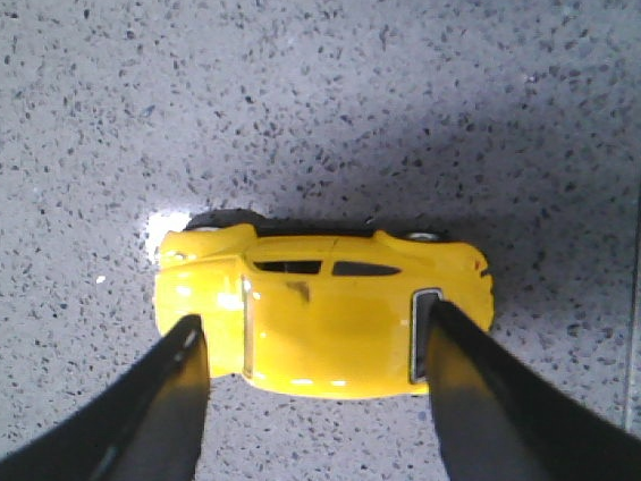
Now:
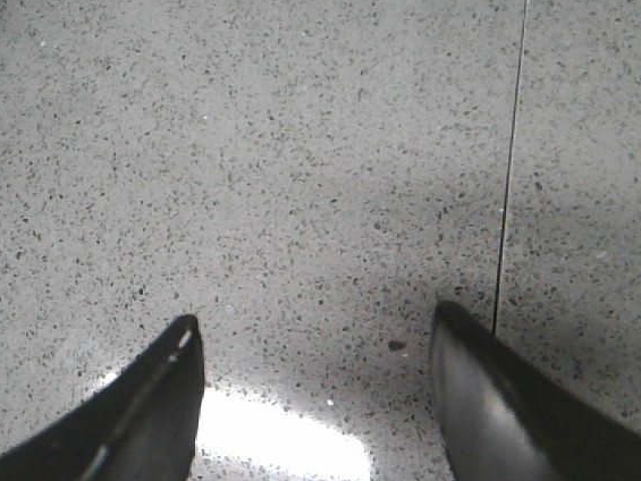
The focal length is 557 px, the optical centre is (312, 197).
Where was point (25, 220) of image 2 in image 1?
out of view
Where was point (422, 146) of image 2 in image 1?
[498, 115]
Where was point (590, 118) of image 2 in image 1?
out of view
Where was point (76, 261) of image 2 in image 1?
[35, 345]
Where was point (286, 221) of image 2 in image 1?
hidden
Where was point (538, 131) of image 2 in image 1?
out of view
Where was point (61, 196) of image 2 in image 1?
out of view
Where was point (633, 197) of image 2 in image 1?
out of view
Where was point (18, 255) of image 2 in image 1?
out of view
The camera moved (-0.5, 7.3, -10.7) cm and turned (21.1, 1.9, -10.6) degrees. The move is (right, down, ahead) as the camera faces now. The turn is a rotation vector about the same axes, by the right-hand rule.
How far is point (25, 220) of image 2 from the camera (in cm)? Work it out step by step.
Match in image 1: out of view, so can't triangulate
Depth by eye: about 28.9 cm
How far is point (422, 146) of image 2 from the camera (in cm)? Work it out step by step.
Match in image 1: (498, 115)
Lens distortion: small
With the camera's turn undone = (498, 115) rotated by (-21.1, -1.9, 10.6) degrees = (475, 356)
Shift in y = 356 - 146 = 210 px
Pixels from centre = 356 - 197 = 159 px
Depth = (focal length * move down - pixels from centre * move ahead) / shift = (557 * 7.3 - 159 * (-10.7)) / 210 = (4066.1 - (-1701.3)) / 210 = 5767.4 / 210 = 27.5 cm
